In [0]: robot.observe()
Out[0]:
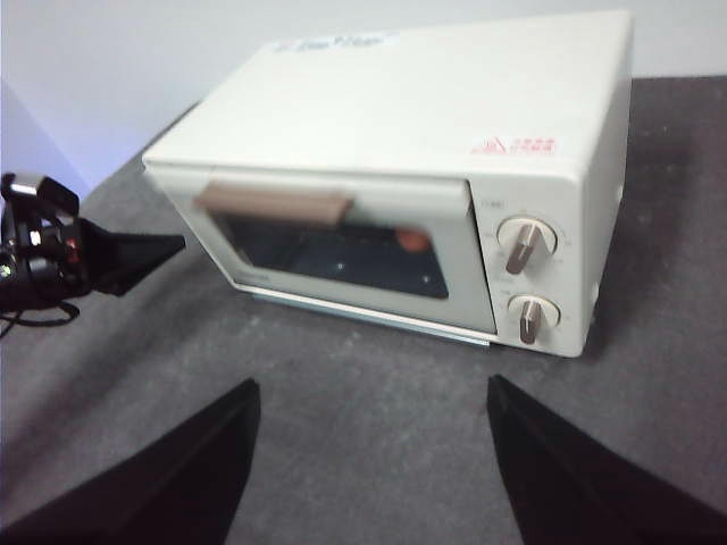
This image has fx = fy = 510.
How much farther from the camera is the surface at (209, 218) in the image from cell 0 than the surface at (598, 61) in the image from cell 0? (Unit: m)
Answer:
Something like 0.13 m.
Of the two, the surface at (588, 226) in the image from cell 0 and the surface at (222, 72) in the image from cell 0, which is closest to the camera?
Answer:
That would be the surface at (588, 226) in the image from cell 0.
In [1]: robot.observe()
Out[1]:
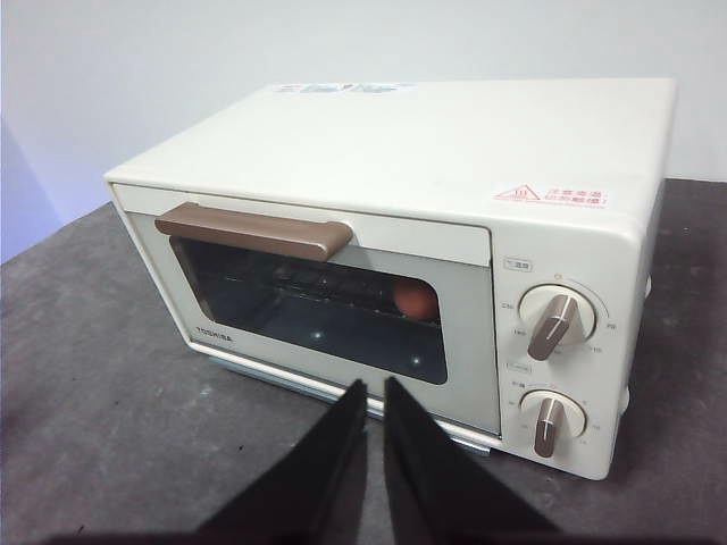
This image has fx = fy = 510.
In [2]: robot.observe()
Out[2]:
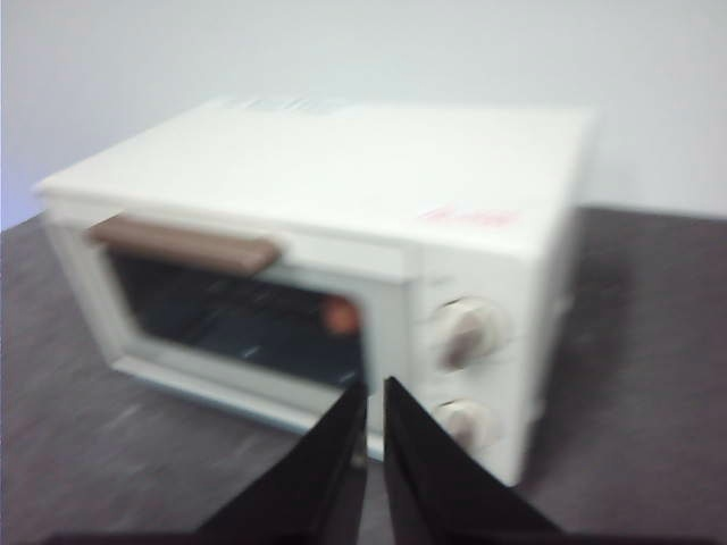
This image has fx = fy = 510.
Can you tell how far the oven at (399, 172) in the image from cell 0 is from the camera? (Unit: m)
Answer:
Estimated at 0.32 m.
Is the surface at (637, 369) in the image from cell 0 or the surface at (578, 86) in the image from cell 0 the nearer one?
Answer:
The surface at (578, 86) in the image from cell 0 is in front.
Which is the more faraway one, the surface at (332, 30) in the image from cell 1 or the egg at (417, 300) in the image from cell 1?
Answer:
The surface at (332, 30) in the image from cell 1, by depth.
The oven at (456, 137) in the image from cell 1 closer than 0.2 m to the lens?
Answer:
no
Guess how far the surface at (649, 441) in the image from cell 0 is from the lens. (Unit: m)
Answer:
0.37 m or so.
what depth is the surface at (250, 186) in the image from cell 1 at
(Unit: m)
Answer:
Roughly 0.31 m from the viewpoint.
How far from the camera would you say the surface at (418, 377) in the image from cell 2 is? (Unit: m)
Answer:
Looks like 0.31 m.
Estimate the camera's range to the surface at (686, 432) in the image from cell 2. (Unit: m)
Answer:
Depth: 0.38 m.
